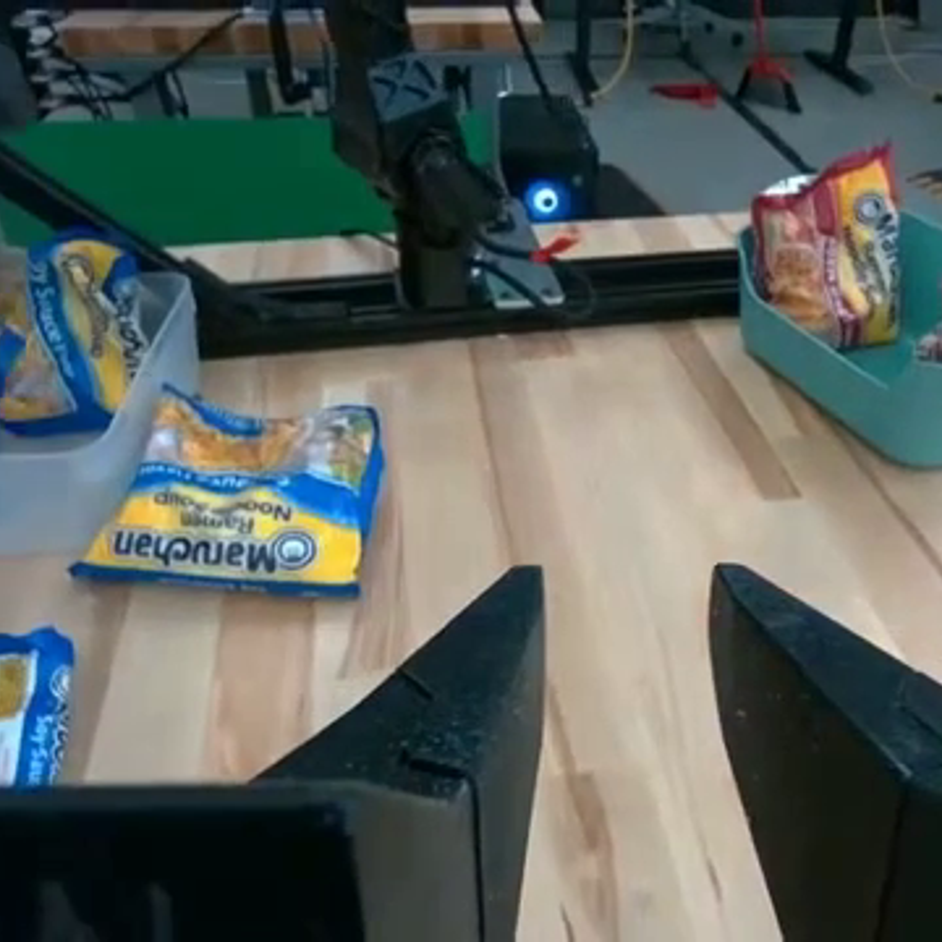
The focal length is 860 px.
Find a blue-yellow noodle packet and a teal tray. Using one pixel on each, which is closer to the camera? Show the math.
Blue-yellow noodle packet: at (252, 493), depth ≈ 41.2 cm
Teal tray: at (932, 414), depth ≈ 46.6 cm
Compare the depths: 41.2 < 46.6
Answer: blue-yellow noodle packet
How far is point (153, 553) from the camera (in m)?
0.39
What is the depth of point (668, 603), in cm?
41.0
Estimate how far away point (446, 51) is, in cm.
140.2
